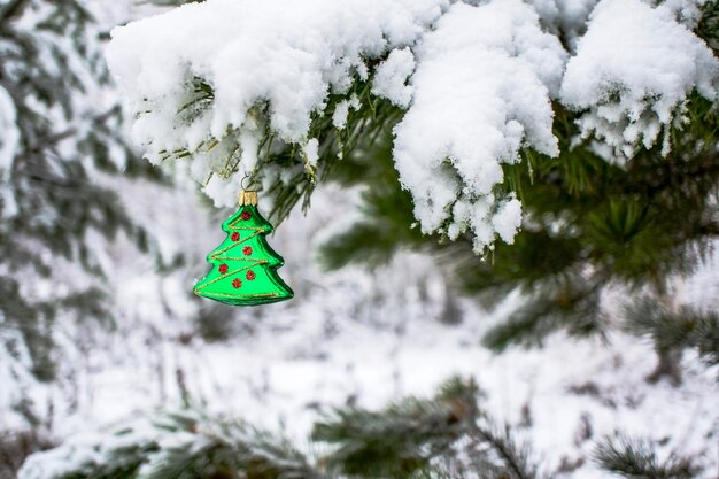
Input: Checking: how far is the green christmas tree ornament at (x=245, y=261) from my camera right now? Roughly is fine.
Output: 69 centimeters.
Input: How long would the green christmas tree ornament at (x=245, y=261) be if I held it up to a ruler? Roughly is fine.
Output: 9 centimeters.
